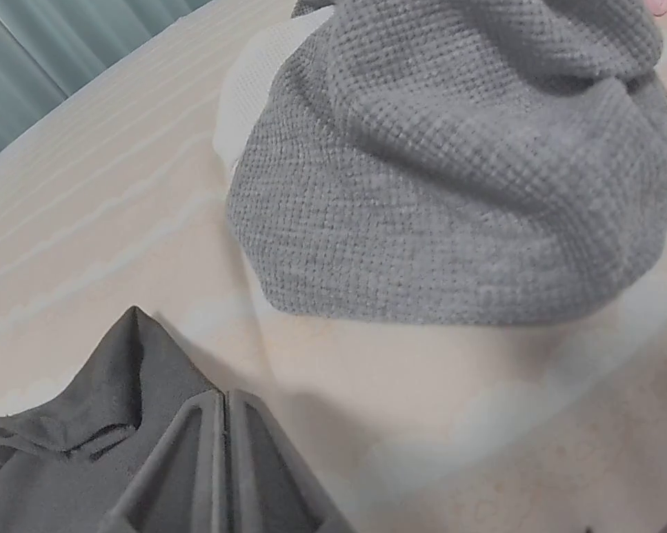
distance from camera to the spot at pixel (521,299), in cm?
9.3 cm
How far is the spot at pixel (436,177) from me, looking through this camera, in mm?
100 mm
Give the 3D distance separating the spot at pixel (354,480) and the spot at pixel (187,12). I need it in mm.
1330 mm
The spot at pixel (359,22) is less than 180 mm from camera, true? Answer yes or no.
yes
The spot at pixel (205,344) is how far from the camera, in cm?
13.5 cm
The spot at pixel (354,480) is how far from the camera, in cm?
9.6 cm
